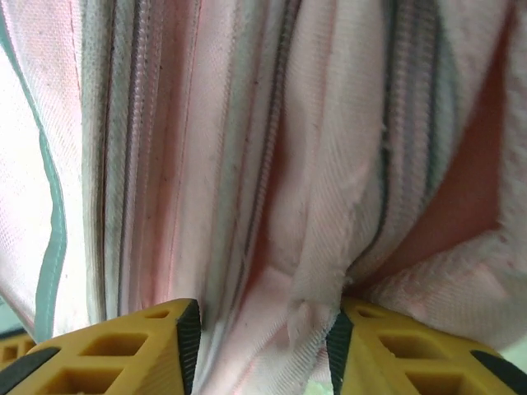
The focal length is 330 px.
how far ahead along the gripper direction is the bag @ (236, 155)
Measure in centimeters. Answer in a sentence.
Ignoring sideways offset, the bag @ (236, 155) is ahead of the fingertips along the approach axis by 0.6 cm.
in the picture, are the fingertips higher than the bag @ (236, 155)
No.
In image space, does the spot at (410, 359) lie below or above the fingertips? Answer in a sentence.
In the photo, the spot at (410, 359) is below the fingertips.
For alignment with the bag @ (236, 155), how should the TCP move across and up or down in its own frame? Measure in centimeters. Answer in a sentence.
In gripper coordinates, pointing the fingers straight at the bag @ (236, 155) calls for a shift of 0.7 cm to the left and 4.6 cm up.
